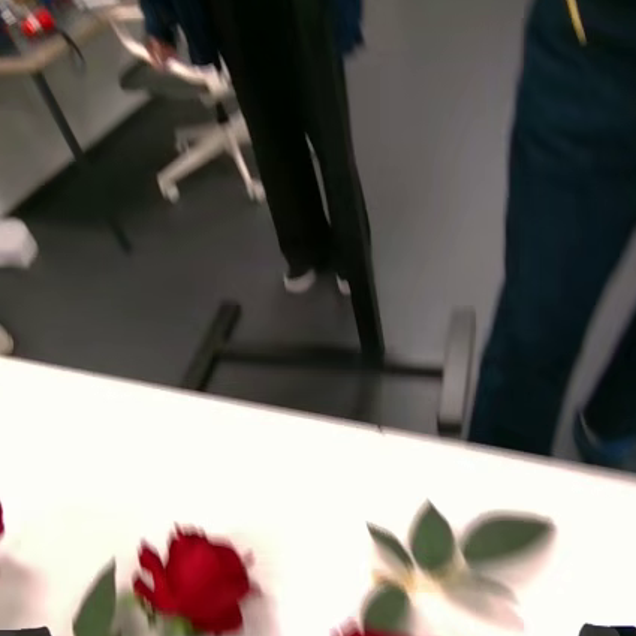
A grasp on the big leaf @ (x=431, y=540) requires a jaw opening of about 0.04 m.
